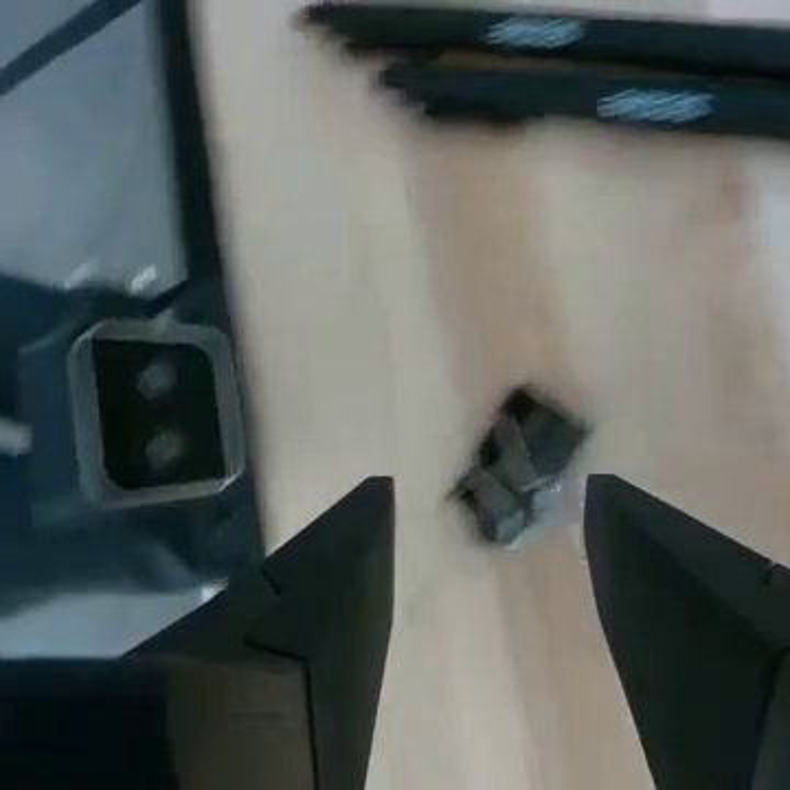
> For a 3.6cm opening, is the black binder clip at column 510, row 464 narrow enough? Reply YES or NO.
YES
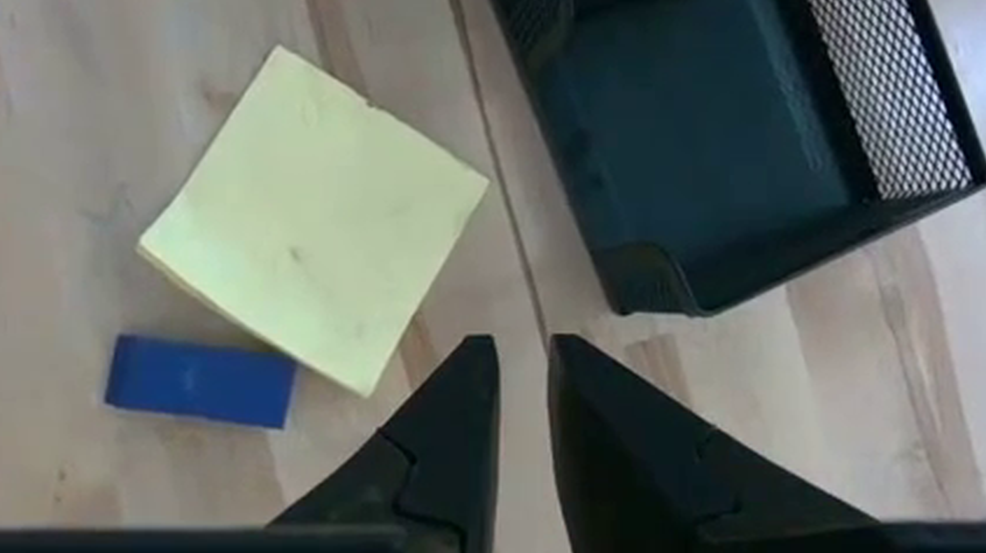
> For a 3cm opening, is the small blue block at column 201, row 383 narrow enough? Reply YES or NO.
YES
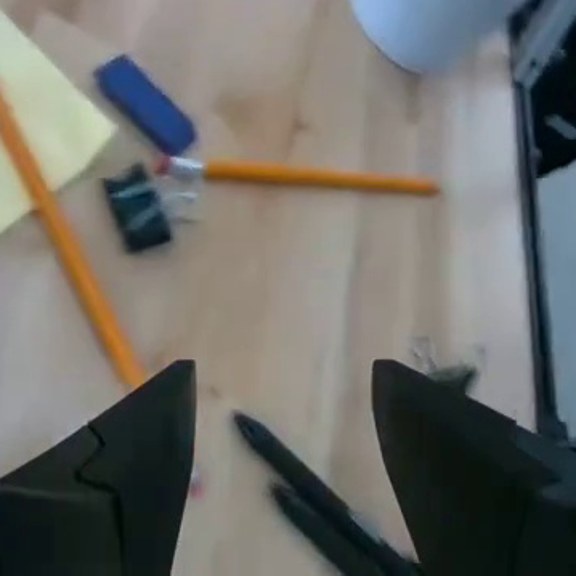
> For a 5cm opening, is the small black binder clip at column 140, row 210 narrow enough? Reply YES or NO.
YES
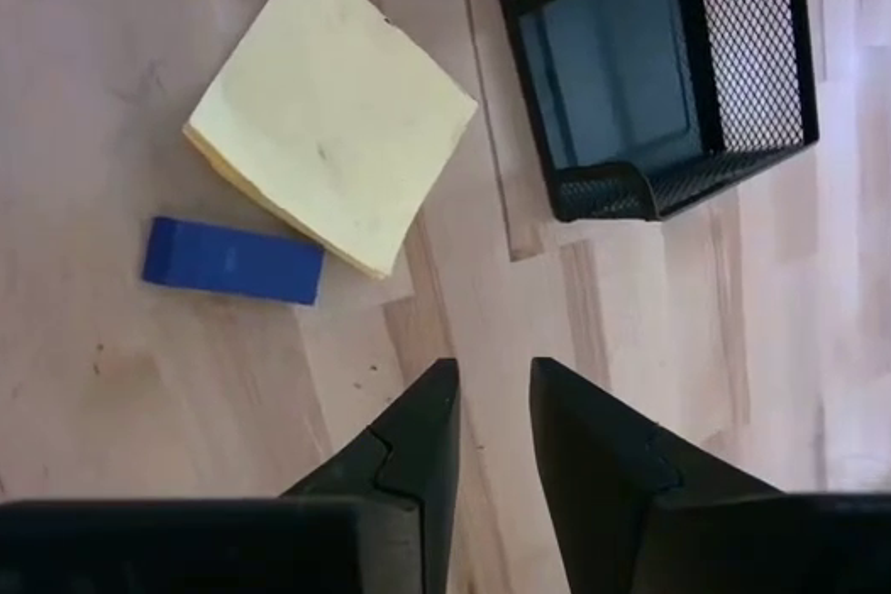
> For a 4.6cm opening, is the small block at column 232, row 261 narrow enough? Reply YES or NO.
YES
